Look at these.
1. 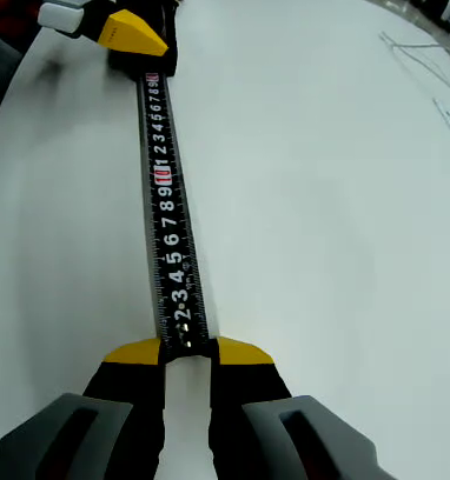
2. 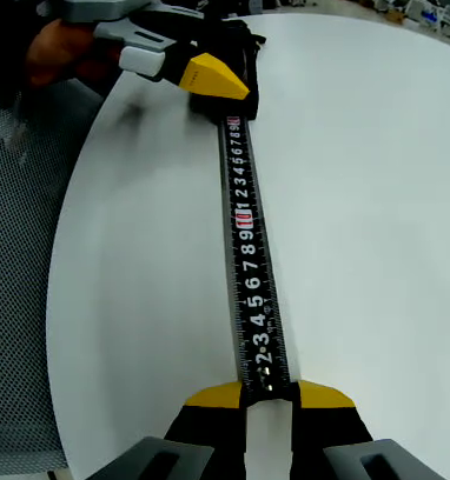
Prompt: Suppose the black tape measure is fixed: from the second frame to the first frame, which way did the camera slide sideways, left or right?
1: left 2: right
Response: 2

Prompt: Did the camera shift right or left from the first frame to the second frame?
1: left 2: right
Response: 1

